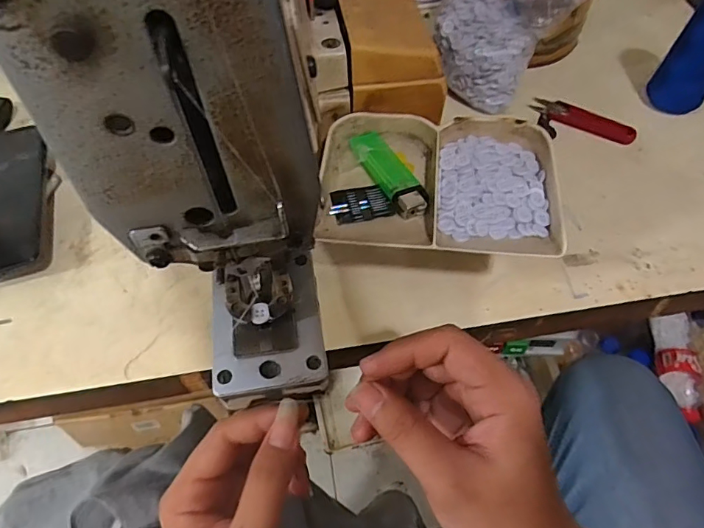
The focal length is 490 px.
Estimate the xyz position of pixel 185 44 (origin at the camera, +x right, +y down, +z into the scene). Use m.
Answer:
(-0.039, -0.051, 0.114)

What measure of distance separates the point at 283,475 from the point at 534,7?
0.435m

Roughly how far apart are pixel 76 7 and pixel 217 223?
0.078 metres

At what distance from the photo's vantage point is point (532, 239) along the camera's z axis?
1.024ft

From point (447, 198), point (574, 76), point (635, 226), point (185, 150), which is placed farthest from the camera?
point (574, 76)

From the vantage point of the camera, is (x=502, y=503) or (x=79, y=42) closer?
(x=79, y=42)

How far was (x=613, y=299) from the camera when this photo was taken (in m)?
0.381

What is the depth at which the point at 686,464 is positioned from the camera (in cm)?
47.4

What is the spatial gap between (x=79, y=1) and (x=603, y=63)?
22.50 inches

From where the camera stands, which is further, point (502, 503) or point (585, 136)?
point (585, 136)

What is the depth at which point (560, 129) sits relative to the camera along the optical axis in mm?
480

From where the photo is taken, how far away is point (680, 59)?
45.0 cm

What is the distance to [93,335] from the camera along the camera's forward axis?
390 millimetres

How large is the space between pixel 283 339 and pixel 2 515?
1.137ft

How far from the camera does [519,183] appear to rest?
0.335m

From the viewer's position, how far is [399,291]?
401 millimetres

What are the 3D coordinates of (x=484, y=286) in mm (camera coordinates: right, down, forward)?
(106, 18, 393)

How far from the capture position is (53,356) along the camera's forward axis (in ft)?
1.244

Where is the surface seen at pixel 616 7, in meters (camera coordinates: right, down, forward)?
(0.320, -0.310, 0.592)

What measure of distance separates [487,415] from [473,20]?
1.263 ft

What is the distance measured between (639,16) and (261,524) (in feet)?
2.165

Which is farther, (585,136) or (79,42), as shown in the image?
(585,136)

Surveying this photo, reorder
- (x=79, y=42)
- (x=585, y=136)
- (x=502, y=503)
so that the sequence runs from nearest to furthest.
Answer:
(x=79, y=42) → (x=502, y=503) → (x=585, y=136)
